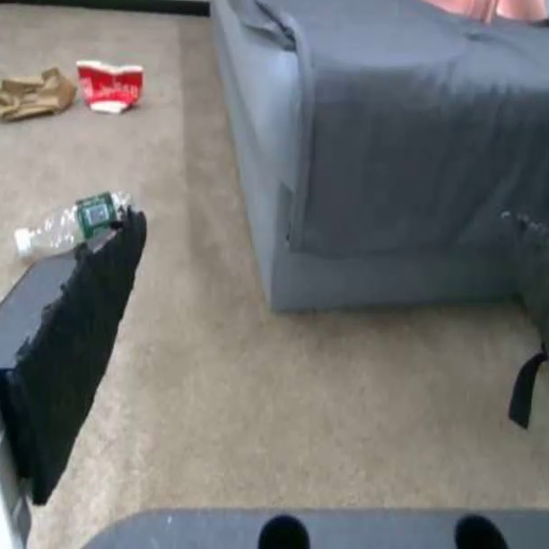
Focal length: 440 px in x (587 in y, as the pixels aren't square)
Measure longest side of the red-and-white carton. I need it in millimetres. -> 155 millimeters
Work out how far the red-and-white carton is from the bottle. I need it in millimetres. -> 497 millimeters
